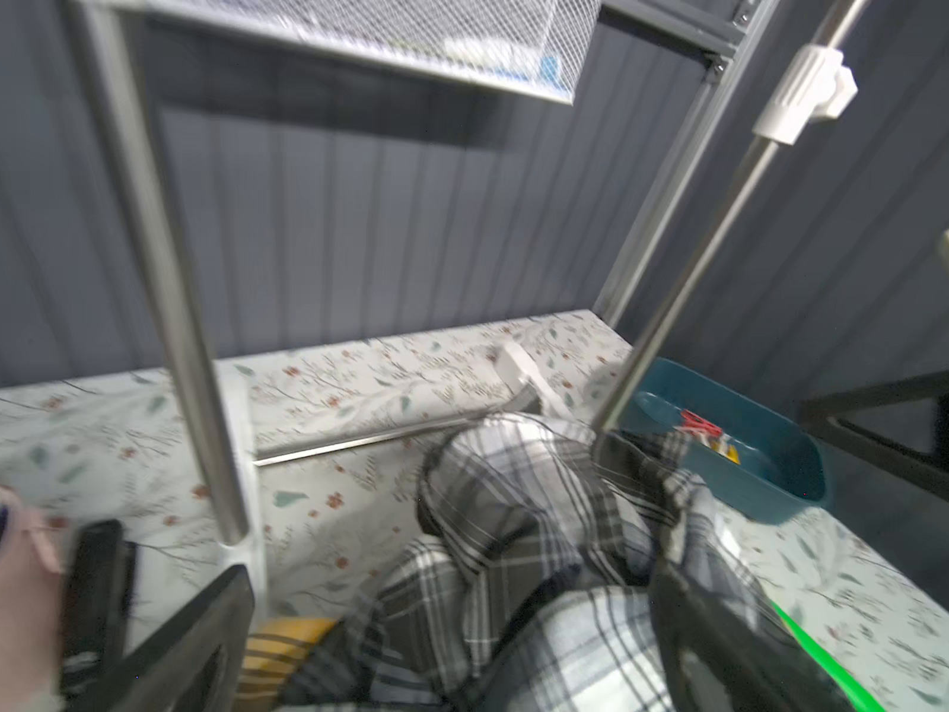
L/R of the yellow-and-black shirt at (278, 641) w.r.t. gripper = left
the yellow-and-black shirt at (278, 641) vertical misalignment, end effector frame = down by 150 millimetres
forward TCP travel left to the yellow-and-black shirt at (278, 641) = 71 millimetres
